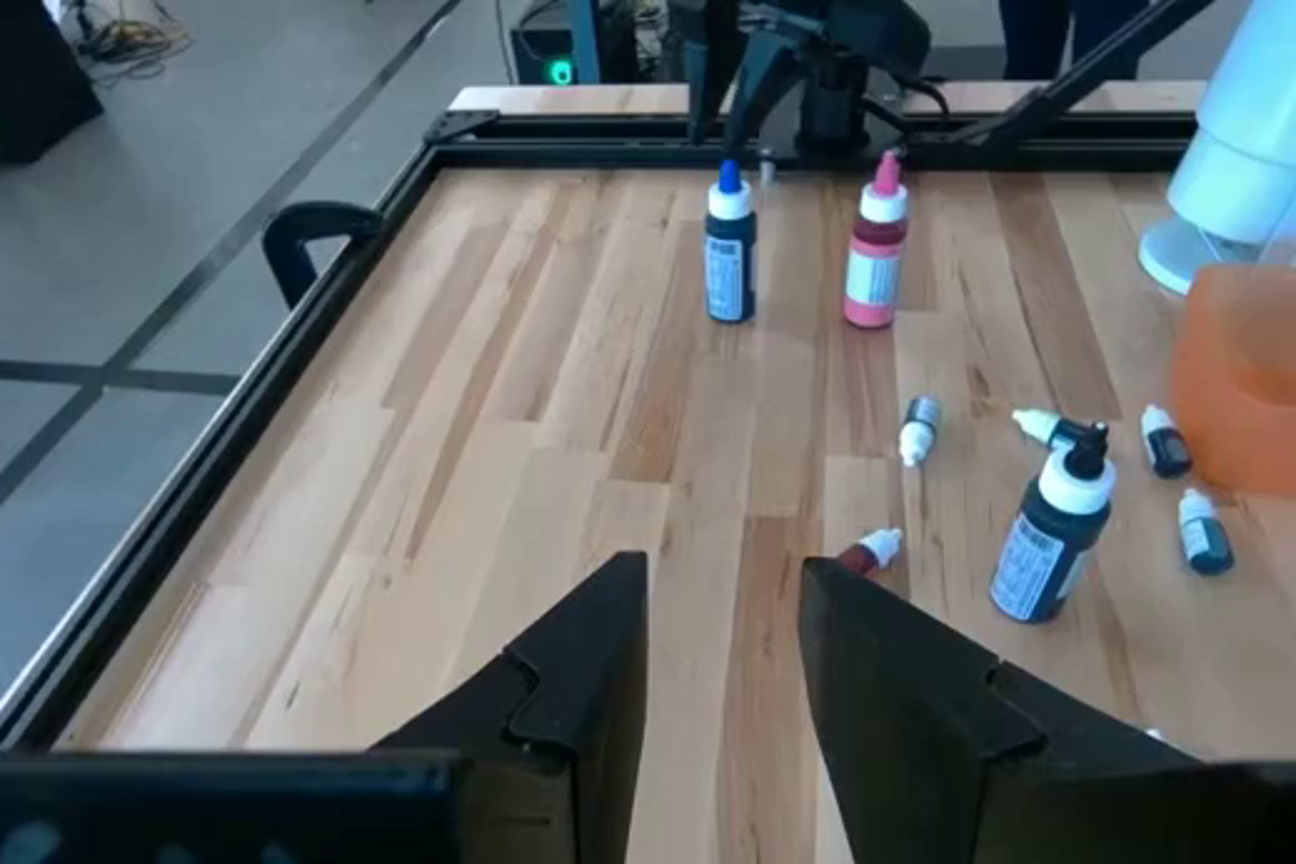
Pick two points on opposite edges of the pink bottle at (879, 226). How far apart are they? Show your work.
Actual size ≈ 11.4 cm
Edges: (865, 326), (890, 151)
Apparent size = √((890 − 865)² + (326 − 151)²) = 177 px
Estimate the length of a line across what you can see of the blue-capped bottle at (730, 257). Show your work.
Actual size ≈ 10.6 cm
Edges: (730, 161), (730, 320)
Apparent size = 320 − 161 = 159 px
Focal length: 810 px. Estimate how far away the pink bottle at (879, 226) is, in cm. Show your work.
Depth = focal length × actual size ÷ apparent size = 810 × 11.4 ÷ 177 = 52.2 cm
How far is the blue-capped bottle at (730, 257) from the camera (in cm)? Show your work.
Depth = focal length × actual size ÷ apparent size = 810 × 10.6 ÷ 159 = 54.0 cm
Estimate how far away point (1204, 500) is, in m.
0.415
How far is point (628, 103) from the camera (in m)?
0.817
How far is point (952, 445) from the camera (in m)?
0.473
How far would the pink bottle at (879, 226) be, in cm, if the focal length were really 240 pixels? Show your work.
Depth = focal length × actual size ÷ apparent size = 240 × 11.4 ÷ 177 = 15.5 cm
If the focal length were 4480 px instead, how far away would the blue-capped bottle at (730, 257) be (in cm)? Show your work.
Depth = focal length × actual size ÷ apparent size = 4480 × 10.6 ÷ 159 = 298.7 cm
